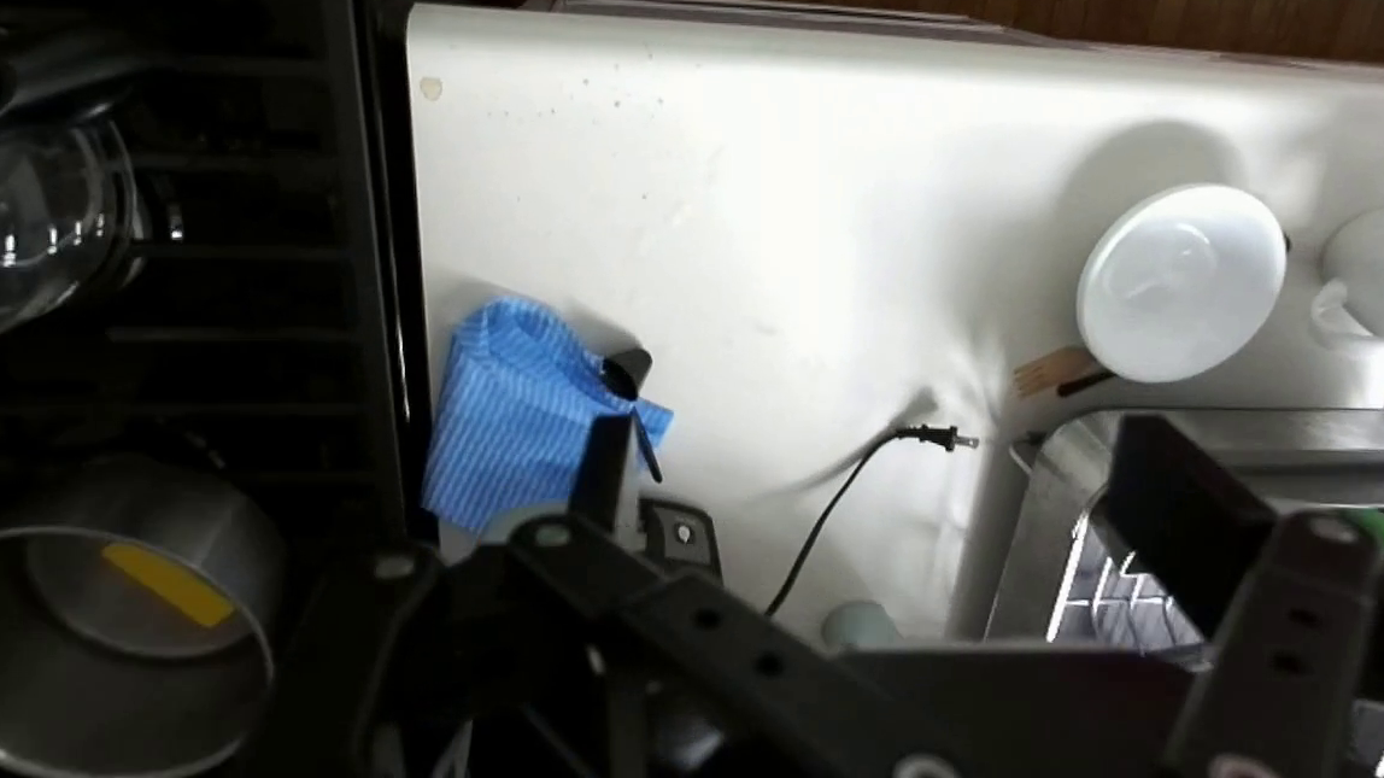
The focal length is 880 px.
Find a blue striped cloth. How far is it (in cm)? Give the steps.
Position in the image: (510, 417)
Edge pixels: (444, 520), (589, 351)
Size in pixels = sqrt((589 - 444)**2 + (520 - 351)**2) = 223 px
Real size ~ 14.9 cm
Depth = focal length * real size / size in pixels = 880 * 14.9 / 223 = 58.8 cm
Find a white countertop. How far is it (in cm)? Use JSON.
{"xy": [801, 212], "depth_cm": 54.9}
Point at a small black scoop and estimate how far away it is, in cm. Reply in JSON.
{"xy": [627, 372], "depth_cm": 55.6}
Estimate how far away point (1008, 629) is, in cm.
68.7
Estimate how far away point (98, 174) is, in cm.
43.1
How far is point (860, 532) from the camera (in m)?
0.670
